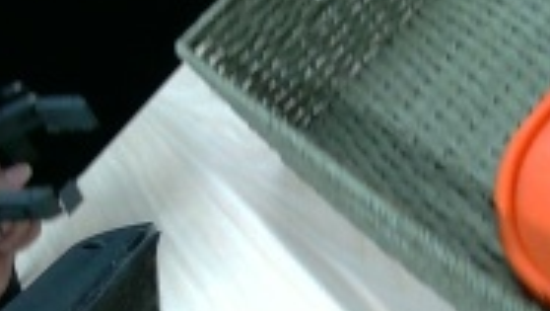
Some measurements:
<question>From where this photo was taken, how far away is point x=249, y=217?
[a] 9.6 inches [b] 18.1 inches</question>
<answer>b</answer>
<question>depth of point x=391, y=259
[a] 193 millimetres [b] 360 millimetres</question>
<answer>b</answer>
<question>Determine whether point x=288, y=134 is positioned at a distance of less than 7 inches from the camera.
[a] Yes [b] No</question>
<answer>b</answer>
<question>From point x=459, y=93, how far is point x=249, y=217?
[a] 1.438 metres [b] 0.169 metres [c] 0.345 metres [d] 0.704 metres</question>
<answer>b</answer>
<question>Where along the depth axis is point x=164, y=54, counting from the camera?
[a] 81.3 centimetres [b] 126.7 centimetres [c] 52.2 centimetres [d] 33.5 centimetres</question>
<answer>a</answer>
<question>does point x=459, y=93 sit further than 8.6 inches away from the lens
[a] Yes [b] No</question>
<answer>a</answer>
